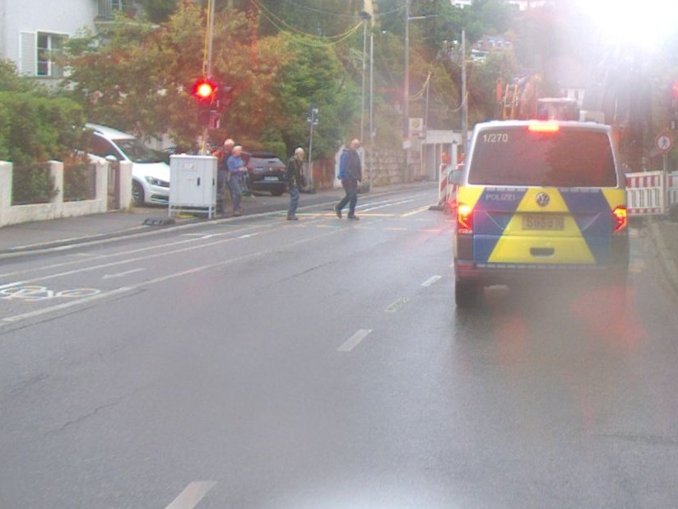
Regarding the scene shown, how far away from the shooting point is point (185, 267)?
57.4 ft

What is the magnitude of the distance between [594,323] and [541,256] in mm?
873

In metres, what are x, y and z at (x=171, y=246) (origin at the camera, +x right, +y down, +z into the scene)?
(-2.60, -0.13, 21.32)

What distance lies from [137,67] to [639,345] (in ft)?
88.0

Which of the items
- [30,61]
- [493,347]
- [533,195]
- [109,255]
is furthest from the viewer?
[30,61]

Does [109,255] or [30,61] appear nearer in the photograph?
[109,255]

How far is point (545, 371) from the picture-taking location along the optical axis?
9550 mm

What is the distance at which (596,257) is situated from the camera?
1336 cm

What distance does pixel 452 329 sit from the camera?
1345 cm

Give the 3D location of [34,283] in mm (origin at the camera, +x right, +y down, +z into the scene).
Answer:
(-3302, 293, 15044)

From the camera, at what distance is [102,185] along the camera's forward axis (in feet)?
98.0

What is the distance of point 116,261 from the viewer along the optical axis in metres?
18.1

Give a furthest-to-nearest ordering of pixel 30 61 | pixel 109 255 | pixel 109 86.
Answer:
pixel 30 61 > pixel 109 86 > pixel 109 255

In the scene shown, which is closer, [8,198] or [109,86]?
[8,198]

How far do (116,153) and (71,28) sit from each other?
38.7ft

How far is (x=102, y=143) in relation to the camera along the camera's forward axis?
29.8 m

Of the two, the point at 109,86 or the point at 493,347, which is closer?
the point at 493,347

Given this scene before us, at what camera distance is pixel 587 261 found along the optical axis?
13374 mm

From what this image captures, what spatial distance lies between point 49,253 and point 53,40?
84.8ft

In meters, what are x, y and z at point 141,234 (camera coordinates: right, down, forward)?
(-3.52, -0.36, 24.56)

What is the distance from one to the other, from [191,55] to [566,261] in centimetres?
2424

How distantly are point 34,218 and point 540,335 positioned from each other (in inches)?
666

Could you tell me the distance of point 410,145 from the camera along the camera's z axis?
70366 mm
